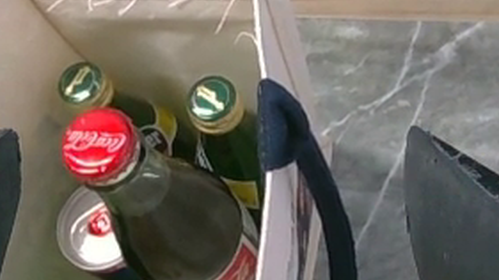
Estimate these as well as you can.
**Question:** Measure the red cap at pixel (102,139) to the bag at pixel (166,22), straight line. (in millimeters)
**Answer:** 119 mm

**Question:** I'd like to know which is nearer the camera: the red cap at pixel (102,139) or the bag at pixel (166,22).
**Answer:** the red cap

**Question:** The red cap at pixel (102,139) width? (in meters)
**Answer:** 0.027 m

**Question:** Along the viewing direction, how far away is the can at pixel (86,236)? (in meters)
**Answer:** 0.388 m

